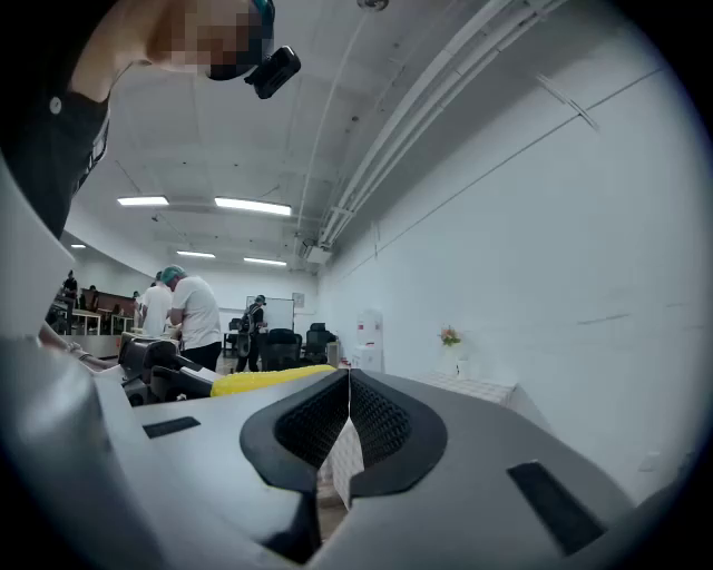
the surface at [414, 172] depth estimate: 1.69 meters.
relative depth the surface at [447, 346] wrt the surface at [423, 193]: -0.47 meters.
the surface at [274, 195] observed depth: 3.24 meters.
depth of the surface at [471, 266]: 1.07 meters.
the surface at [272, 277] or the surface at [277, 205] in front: The surface at [277, 205].
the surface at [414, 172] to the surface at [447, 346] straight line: 1.91 meters.
